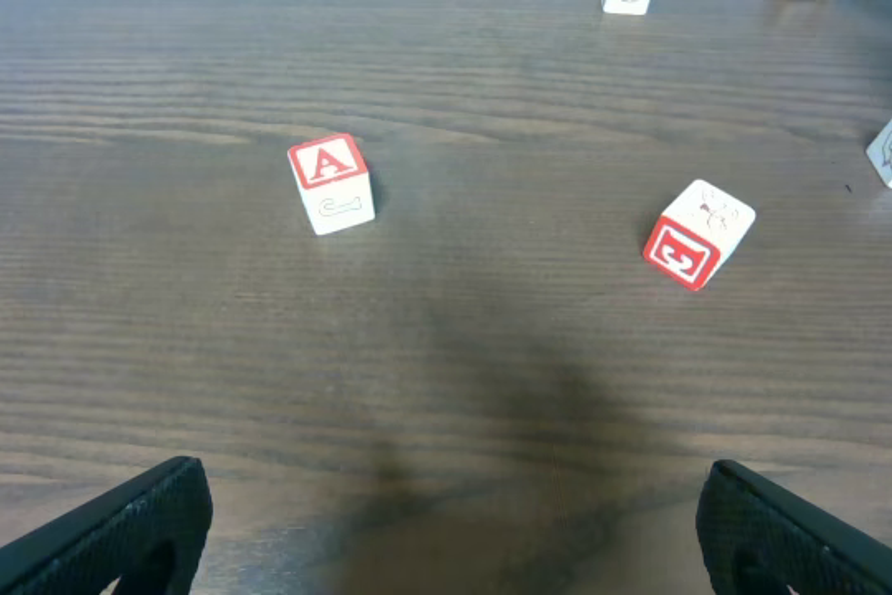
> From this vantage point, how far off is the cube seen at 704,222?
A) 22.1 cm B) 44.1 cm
A
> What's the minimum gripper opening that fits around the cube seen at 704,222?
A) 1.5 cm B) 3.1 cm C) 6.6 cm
B
